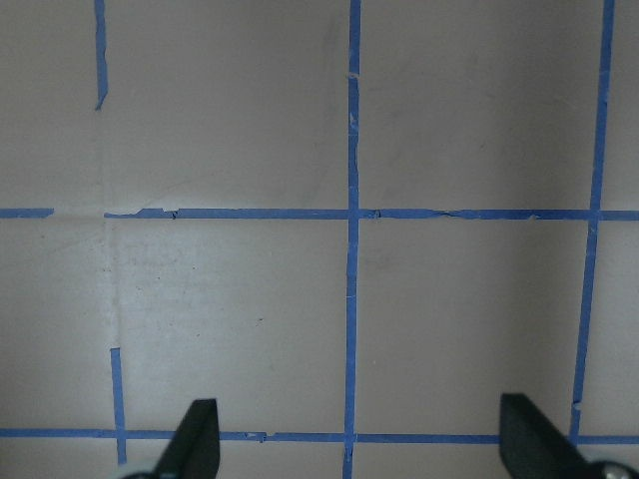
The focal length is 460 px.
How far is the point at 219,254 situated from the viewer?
0.471 metres

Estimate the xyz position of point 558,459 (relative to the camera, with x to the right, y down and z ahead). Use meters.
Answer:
(0.056, 0.052, 0.110)

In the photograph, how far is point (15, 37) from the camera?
44.4cm

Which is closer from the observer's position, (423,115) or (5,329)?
(423,115)

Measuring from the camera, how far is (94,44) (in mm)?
444

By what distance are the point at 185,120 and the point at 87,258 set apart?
0.174 m

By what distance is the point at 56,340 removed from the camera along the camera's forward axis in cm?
48.6

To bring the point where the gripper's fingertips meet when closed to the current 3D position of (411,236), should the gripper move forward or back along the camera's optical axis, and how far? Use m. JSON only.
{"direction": "forward", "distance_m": 0.304}

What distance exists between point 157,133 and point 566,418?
513 mm

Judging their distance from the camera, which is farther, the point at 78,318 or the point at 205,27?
the point at 78,318

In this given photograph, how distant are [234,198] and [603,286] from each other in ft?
1.256

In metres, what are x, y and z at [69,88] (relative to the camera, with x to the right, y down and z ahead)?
(-0.245, -0.147, 0.450)

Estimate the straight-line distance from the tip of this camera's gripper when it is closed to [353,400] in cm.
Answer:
34.9

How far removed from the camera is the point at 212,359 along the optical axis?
0.486 m

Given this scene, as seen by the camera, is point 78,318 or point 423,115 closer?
point 423,115

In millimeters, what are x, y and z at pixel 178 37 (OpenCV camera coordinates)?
(-137, -193, 442)

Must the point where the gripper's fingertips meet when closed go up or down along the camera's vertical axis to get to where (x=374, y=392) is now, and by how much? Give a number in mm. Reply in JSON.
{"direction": "down", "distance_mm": 103}

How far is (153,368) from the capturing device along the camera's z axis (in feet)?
1.603

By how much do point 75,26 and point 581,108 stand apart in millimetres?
491

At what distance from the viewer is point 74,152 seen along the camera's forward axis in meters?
0.459

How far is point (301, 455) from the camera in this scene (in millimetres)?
500

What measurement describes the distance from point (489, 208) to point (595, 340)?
7.04 inches

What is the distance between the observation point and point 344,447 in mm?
497

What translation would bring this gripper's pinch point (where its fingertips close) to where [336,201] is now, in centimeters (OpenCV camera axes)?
(0.4, -9.6, 30.1)
